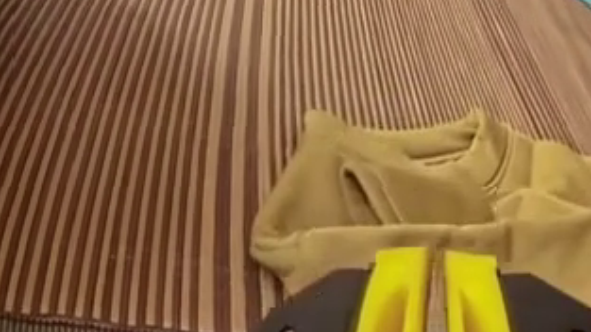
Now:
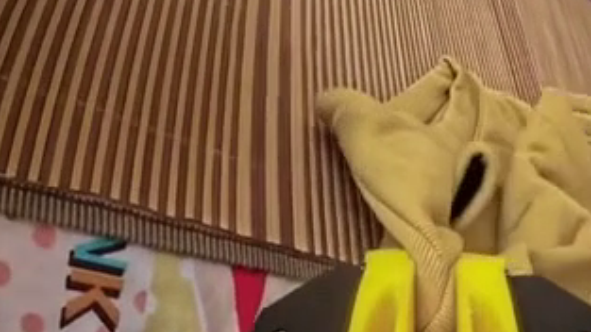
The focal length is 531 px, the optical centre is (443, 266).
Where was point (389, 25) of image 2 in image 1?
[378, 106]
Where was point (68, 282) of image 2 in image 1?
out of view
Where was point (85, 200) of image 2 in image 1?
[55, 322]
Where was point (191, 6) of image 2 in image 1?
[152, 135]
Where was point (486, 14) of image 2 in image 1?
[496, 69]
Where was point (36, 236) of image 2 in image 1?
out of view
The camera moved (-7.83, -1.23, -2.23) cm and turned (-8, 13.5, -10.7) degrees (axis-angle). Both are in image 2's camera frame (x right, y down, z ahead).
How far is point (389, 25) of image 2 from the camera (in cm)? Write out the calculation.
Same point in image 1: (378, 106)
Lens distortion: too large to triangulate
Estimated depth: about 40.5 cm
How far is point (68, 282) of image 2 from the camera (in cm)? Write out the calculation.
Same point in image 1: out of view, so can't triangulate
Estimated depth: about 17.0 cm
